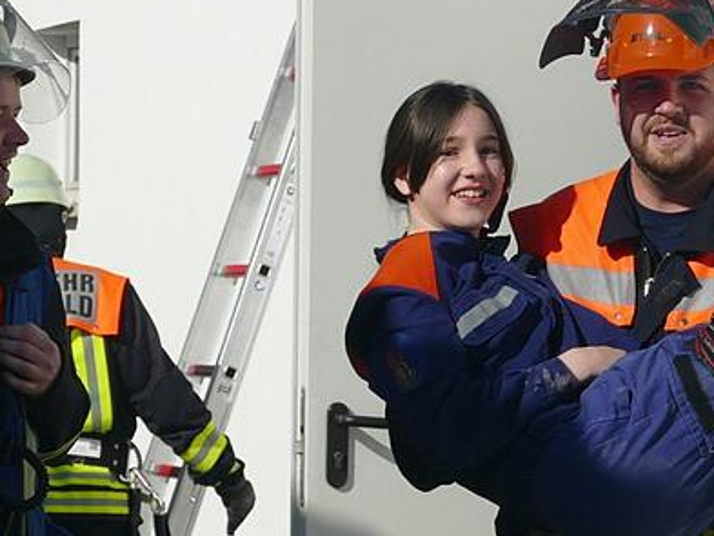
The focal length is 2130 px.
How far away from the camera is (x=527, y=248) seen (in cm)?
394

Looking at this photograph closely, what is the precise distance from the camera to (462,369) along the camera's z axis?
354 centimetres

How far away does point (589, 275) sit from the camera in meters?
3.82

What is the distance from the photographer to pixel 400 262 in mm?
3752

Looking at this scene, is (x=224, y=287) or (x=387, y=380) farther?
(x=224, y=287)

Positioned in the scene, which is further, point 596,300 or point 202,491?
point 202,491

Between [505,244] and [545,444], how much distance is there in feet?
1.98

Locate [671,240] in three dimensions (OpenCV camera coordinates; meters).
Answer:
(0.56, -0.05, 3.77)

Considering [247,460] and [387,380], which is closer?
[387,380]

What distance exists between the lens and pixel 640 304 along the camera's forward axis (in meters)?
3.76

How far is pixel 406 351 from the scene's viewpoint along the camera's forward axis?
11.7 ft

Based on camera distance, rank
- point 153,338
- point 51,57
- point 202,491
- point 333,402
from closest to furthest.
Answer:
point 51,57 → point 333,402 → point 153,338 → point 202,491

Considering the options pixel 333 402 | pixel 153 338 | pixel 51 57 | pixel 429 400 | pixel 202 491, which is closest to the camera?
pixel 429 400

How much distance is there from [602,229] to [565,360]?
362 millimetres

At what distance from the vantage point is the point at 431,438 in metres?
3.54

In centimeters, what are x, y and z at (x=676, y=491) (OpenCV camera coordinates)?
(52, 36, 344)

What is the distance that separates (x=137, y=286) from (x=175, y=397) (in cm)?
285

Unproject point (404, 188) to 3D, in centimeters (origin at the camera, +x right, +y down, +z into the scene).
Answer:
(9, -15, 407)

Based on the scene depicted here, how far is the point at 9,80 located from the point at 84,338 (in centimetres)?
232

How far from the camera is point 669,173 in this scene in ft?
12.4

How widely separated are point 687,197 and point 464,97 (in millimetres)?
488

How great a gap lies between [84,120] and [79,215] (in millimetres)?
427

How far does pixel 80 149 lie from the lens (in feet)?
31.1
